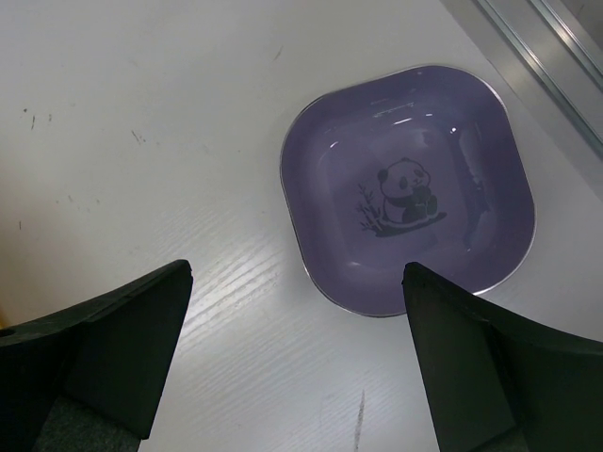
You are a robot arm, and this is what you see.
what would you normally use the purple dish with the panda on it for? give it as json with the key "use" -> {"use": "holding or serving food"}
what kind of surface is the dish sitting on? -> it's on a white, scuffed flat surface.
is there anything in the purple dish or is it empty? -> it's empty
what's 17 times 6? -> 102
Measure the straight-line distance from the surface at (x=370, y=40) to the lavender plate seen at (x=405, y=187). Round it. -> 11 centimetres
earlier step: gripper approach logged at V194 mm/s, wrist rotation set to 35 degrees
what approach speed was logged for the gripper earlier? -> the logged approach speed was V194 mm/s.
Tell me how far into the scene the surface at (x=209, y=292) sits, measured from the camera. Round it. -> 27 centimetres
Judging from the image, how far is the surface at (x=209, y=292) from the surface at (x=92, y=243)? Round it. -> 10 centimetres
